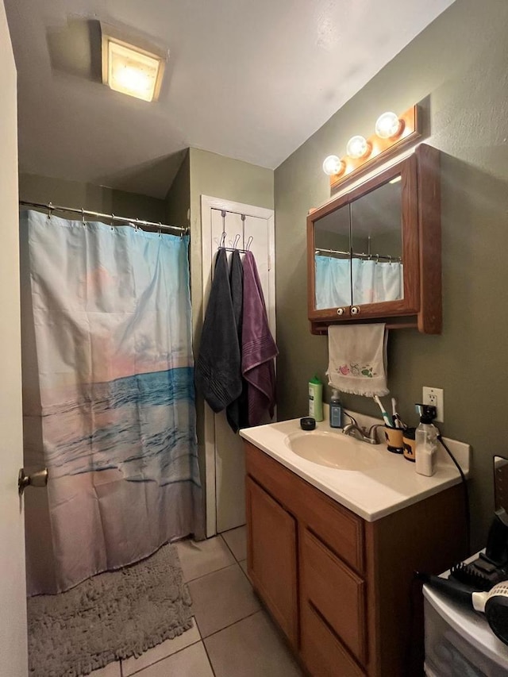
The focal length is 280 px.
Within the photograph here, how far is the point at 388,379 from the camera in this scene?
47.6 inches

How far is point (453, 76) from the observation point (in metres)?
0.97

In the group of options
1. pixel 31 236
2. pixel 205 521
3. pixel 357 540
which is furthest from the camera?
pixel 205 521

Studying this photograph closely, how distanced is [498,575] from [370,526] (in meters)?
0.30

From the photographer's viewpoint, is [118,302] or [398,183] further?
[118,302]

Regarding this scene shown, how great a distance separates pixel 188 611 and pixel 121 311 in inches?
59.4

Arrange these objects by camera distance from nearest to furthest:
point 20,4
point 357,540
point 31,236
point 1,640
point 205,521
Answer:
point 1,640 < point 357,540 < point 20,4 < point 31,236 < point 205,521

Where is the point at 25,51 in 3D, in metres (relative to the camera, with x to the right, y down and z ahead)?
(-0.92, -1.15, 1.13)

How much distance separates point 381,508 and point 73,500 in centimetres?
151

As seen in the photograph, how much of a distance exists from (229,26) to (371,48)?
567 mm

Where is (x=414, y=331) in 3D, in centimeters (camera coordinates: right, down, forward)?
(64, -3, 111)

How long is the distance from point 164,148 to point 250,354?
1369 millimetres

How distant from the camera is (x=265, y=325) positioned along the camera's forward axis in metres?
1.75

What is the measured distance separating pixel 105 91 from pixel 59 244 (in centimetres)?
75

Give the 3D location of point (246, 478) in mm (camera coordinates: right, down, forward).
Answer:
(-37, 685, 1362)

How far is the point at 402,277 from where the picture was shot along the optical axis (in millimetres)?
1039

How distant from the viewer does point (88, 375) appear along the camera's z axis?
1.49 m

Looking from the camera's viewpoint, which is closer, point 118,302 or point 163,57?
point 163,57

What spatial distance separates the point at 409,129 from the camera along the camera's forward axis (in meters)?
1.08

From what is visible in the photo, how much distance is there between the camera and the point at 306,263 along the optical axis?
1588 mm

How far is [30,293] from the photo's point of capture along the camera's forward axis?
136 centimetres

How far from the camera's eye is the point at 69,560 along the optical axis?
1.43m
